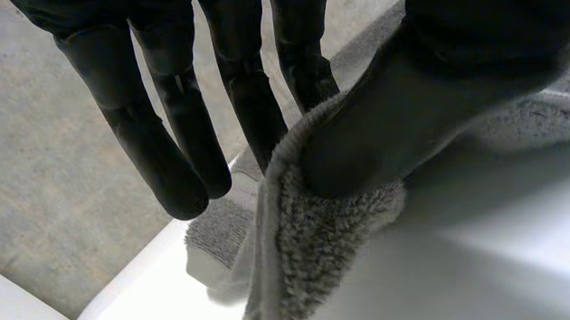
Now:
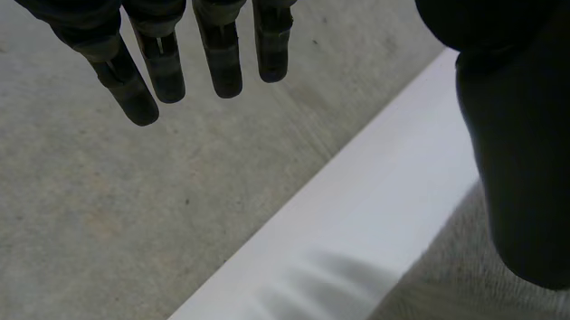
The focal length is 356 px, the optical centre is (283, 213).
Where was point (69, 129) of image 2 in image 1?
[78, 78]
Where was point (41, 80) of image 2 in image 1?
[52, 37]
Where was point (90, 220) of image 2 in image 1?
[101, 150]
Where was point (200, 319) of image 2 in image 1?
[187, 221]
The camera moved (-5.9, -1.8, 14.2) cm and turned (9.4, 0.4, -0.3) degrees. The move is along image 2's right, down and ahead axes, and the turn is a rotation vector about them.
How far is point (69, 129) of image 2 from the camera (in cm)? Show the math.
Same point in image 1: (78, 78)
Lens distortion: small
Corrected for the turn = (78, 78) rotated by (-9.4, -0.4, 0.3) degrees = (85, 140)
Shift in x = 85 - 69 = 16 px
Pixels from centre = 85 - 283 = -198 px
Depth = (focal length * move right - pixels from centre * move ahead) / shift = (356 * (-5.9) - (-198) * 14.2) / 16 = (-2100.4 - (-2811.6)) / 16 = 711.2 / 16 = 44.5 cm
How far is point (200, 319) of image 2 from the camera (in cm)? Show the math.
Same point in image 1: (187, 221)
Lens distortion: small
Corrected for the turn = (187, 221) rotated by (-9.4, -0.4, 0.3) degrees = (182, 280)
Shift in y = 280 - 319 = -39 px
Pixels from centre = 280 - 213 = 67 px
Depth = (focal length * move down - pixels from centre * move ahead) / shift = (356 * (-1.8) - 67 * 14.2) / (-39) = (-640.8 - 951.4) / (-39) = -1592.2 / (-39) = 40.8 cm
